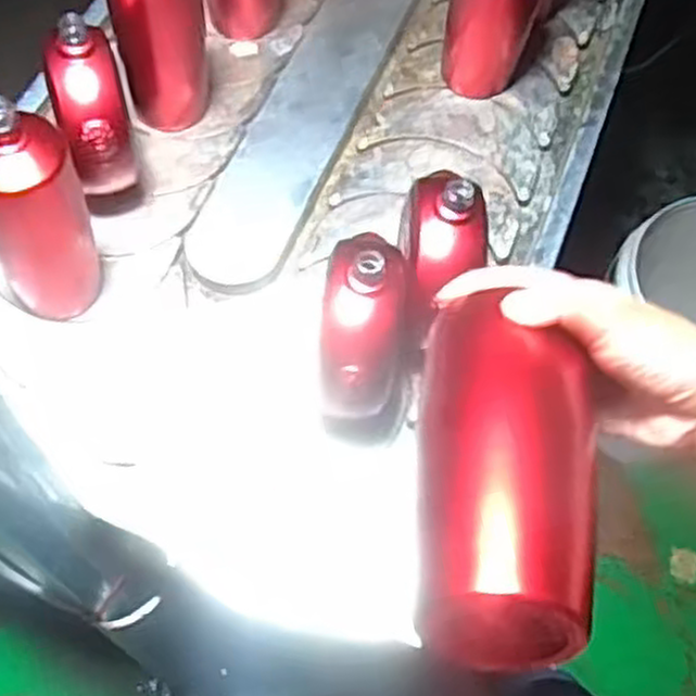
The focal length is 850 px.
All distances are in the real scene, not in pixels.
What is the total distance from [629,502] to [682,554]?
0.117m

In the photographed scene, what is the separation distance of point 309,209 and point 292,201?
0.058ft

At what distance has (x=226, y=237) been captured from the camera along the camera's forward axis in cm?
79.3

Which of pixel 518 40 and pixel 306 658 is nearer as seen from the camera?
pixel 518 40

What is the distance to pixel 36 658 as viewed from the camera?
122.9cm

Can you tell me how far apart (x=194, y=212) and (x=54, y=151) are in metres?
0.188

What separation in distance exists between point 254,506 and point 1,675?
1.486 ft

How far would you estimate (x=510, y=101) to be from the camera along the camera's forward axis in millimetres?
898

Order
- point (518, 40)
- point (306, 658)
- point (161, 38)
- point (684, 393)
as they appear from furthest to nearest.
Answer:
point (306, 658) > point (518, 40) > point (161, 38) > point (684, 393)

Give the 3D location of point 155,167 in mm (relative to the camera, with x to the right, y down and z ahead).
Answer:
(-185, -170, 828)

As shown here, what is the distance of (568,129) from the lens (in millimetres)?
883

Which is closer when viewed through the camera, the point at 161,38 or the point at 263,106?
the point at 161,38

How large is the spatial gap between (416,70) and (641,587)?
0.857m

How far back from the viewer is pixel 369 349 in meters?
0.653

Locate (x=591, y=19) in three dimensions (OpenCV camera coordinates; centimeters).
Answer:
(26.0, -34.9, 96.1)

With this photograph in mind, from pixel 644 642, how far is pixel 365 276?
3.110 feet

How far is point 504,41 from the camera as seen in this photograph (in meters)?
0.859

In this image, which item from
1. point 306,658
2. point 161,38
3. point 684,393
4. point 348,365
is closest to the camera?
point 684,393

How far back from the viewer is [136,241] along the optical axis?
2.576 ft

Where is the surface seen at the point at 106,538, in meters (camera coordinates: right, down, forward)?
(-0.202, 0.160, 0.694)

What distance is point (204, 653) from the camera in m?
1.228

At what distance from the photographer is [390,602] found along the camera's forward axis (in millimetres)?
1192
